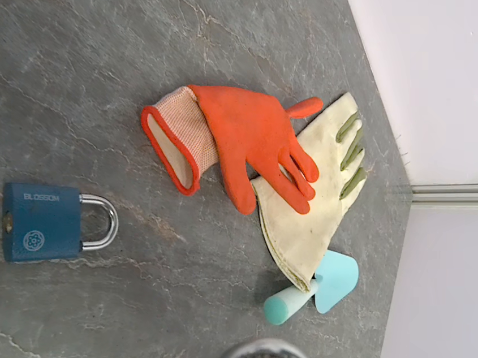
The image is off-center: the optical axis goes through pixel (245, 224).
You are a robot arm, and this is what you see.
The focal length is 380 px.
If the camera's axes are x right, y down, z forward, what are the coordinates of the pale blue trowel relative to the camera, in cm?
10.2, 6.5, 47.7
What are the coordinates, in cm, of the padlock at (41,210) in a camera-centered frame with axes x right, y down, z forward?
-11.1, -0.6, 19.8
